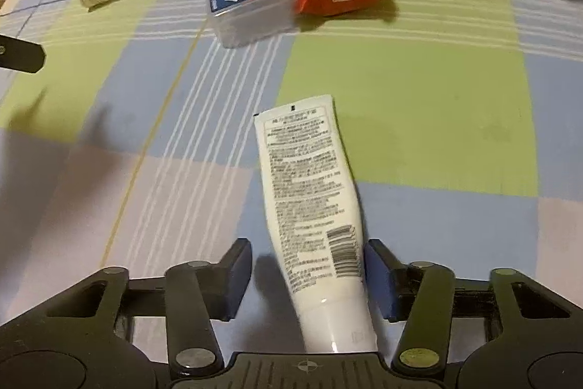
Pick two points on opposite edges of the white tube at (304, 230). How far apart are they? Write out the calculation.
Actual size ≈ 3.6 cm
Edges: (271, 236), (360, 221)
Apparent size = √((360 − 271)² + (236 − 221)²) = 90 px
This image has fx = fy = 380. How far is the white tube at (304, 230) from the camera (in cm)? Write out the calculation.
Depth = focal length × actual size / apparent size = 380 × 3.6 / 90 = 15.2 cm
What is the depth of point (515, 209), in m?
0.165
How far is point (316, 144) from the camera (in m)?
0.185
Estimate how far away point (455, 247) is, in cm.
16.4
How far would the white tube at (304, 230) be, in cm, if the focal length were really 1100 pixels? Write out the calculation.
Depth = focal length × actual size / apparent size = 1100 × 3.6 / 90 = 44.0 cm
